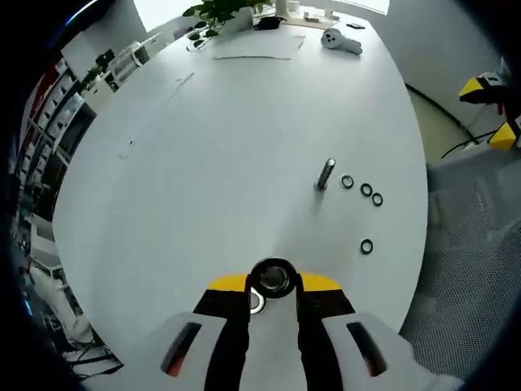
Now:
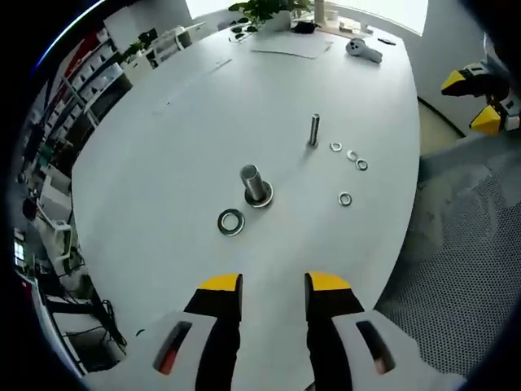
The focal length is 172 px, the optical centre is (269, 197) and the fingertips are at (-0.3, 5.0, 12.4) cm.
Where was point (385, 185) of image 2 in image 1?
[401, 217]
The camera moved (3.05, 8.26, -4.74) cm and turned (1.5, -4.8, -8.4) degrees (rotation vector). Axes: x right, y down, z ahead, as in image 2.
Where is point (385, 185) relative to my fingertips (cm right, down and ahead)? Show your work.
Same point in image 1: (401, 217)
Lens distortion: too large to triangulate
Depth ≈ 21.5 cm
Right of the camera ≈ 17.4 cm
Down from the camera ≈ -1.8 cm
Offset = (right, down, depth) - fingertips = (17.4, -1.8, 21.5) - (-0.3, 5.0, 12.4) = (17.7, -6.8, 9.1) cm
Would the fingertips close on that exact spot? no
